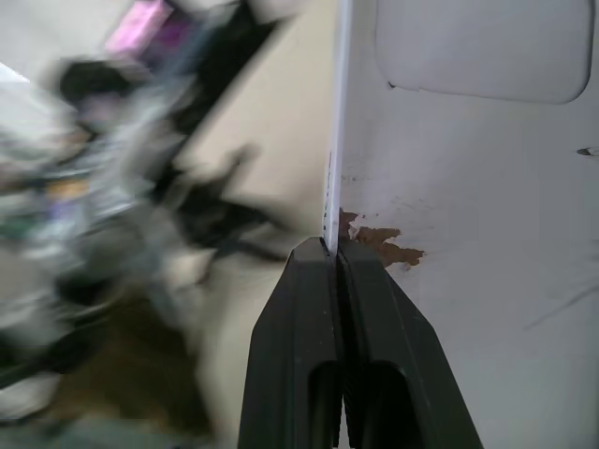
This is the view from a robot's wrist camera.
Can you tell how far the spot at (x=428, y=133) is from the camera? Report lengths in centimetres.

11.6

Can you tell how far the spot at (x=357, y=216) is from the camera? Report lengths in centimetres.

10.9

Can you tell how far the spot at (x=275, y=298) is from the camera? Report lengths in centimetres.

7.3

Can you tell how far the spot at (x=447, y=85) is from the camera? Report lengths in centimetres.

12.0

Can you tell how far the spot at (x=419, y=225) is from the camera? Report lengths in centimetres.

11.2

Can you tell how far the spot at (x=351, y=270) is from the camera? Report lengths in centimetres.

7.4

